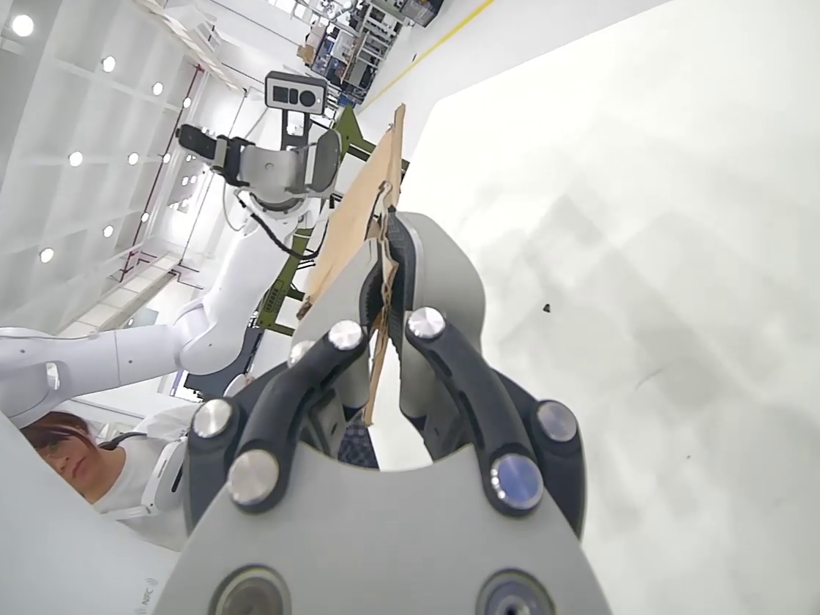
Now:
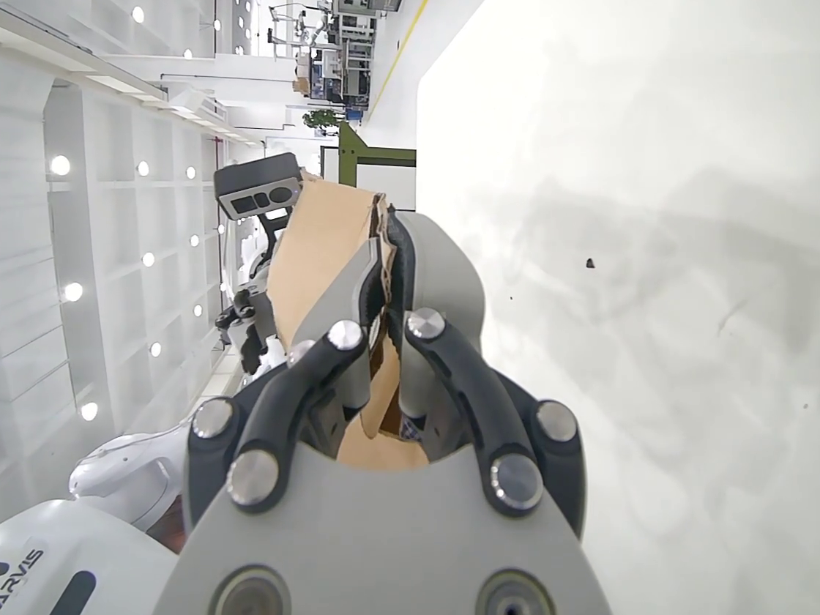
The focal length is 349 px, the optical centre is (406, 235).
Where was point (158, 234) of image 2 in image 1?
[96, 137]
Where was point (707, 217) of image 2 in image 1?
[651, 296]
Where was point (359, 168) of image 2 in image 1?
[347, 158]
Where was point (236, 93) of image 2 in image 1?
[238, 31]
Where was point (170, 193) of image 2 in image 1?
[127, 101]
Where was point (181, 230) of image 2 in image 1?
[123, 142]
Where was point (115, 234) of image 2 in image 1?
[50, 119]
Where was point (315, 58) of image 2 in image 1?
[330, 34]
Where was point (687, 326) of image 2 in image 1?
[610, 372]
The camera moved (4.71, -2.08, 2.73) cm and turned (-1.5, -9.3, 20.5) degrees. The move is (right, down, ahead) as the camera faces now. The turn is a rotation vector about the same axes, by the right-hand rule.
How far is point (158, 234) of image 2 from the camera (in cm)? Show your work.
Match in image 1: (96, 137)
Lens distortion: too large to triangulate
Depth by eye ~ 500.0 cm
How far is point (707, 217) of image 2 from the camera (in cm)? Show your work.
Match in image 1: (651, 296)
Lens distortion: too large to triangulate
Depth by eye ~ 16.1 cm
